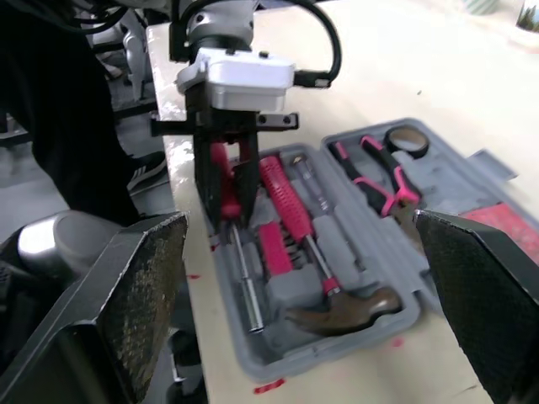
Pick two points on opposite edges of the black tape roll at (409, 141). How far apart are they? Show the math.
True span ~ 4.3 cm
Edges: (386, 134), (429, 147)
Span in pixels = sqrt((429 - 386)**2 + (147 - 134)**2) = 45 px
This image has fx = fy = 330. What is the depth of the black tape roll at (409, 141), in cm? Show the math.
Depth = focal length * true span / span in pixels = 330 * 4.3 / 45 = 31.5 cm
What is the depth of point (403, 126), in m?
0.350
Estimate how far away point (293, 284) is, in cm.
22.5
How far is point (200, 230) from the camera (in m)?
0.280
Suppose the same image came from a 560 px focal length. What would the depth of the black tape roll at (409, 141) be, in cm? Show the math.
Depth = focal length * true span / span in pixels = 560 * 4.3 / 45 = 53.5 cm
